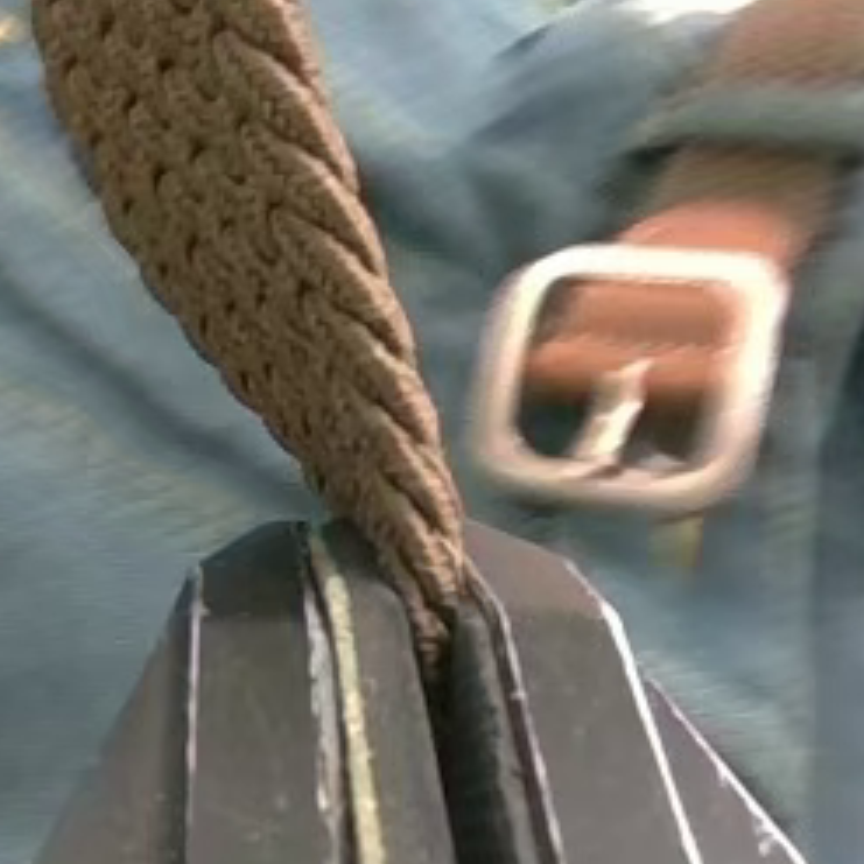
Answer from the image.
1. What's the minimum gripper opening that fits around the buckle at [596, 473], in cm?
4.6 cm
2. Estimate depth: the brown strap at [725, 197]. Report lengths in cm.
25.3 cm
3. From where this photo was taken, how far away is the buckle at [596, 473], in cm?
21.3 cm
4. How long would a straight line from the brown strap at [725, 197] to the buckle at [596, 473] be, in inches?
2.9 in
